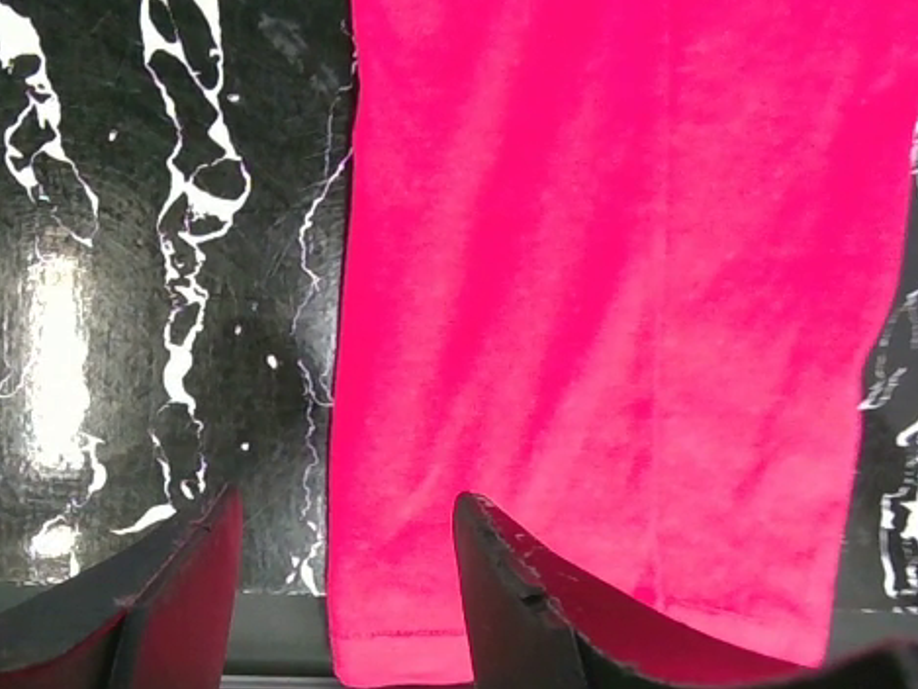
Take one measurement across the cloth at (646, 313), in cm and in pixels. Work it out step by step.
Real span ~ 19.5 cm
Opposite edges: (344, 302), (882, 322)
Span in the image = sqrt((882 - 344)**2 + (322 - 302)**2) = 538 px
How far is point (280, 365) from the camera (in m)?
0.254
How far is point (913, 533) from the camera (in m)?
0.299
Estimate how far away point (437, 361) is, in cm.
25.1
